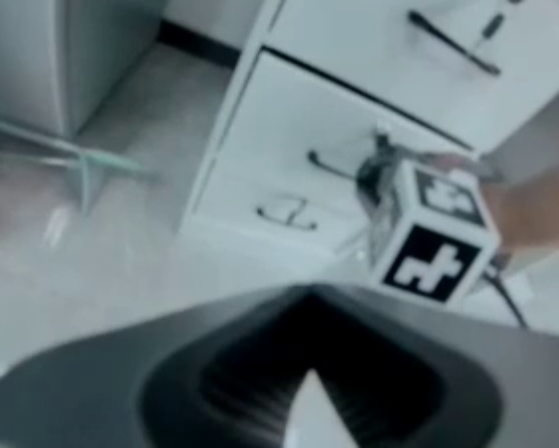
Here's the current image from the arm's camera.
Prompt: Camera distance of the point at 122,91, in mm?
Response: 697 millimetres.

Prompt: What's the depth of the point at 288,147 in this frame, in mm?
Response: 367 millimetres.

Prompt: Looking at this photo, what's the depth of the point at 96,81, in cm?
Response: 53.9 centimetres.

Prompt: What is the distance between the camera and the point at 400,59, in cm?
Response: 22.3 centimetres.

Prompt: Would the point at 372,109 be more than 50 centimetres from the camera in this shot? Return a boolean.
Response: False

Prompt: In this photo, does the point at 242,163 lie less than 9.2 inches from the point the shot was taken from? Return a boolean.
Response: False

